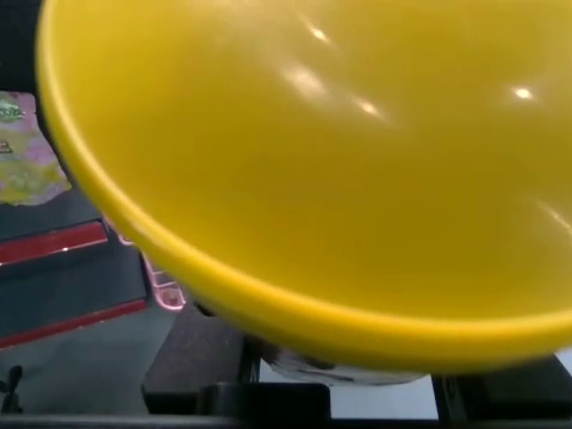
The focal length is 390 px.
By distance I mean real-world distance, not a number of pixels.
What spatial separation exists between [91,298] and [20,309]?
153 millimetres

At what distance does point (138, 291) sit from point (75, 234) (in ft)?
1.27

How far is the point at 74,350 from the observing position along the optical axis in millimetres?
1053

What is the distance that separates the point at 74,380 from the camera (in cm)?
103.4

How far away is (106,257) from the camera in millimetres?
1026

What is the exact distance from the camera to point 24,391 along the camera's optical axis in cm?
100.6

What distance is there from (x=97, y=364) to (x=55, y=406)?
129 mm

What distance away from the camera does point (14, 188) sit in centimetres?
61.8

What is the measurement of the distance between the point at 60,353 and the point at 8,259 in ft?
1.66

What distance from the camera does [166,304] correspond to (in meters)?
1.01

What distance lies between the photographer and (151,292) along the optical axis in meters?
1.05

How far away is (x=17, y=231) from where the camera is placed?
64.3 centimetres

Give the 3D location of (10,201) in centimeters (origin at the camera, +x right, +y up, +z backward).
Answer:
(-44.3, 2.0, -64.3)

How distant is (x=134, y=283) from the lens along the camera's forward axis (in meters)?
1.02

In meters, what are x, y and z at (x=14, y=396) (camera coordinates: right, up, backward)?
(-0.666, -0.448, -0.985)

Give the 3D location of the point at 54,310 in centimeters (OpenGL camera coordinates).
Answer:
(-56.5, -23.4, -97.2)
